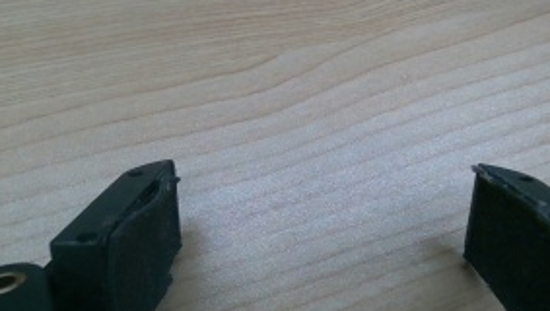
the surface at (484, 4) or the surface at (471, 140) farther away = the surface at (484, 4)
the surface at (541, 59) distance to camera = 14.4 cm
the surface at (391, 191) observed depth = 11.8 cm
